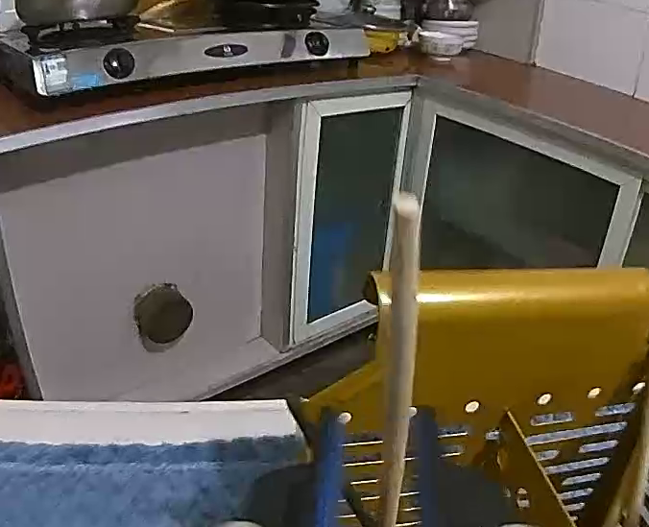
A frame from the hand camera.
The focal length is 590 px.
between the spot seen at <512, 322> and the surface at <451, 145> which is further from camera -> The surface at <451, 145>
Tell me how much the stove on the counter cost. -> I can't tell the stove's price from the photo.
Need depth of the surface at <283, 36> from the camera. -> 1.08m
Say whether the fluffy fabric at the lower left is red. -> No, it's blue.
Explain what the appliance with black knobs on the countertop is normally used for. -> It is a stove, normally used for cooking food.
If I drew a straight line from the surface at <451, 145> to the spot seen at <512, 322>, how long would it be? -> 1.14m
